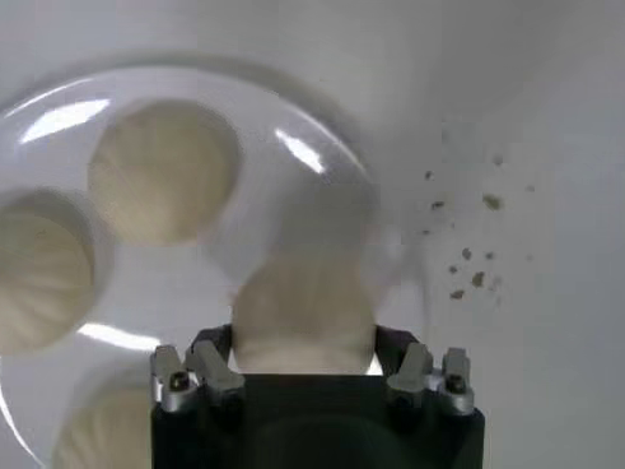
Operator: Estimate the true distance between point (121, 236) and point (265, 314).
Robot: That's roughly 12.5cm.
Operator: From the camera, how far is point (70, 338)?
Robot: Around 26.9cm.
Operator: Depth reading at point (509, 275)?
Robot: I'd say 33.4cm.
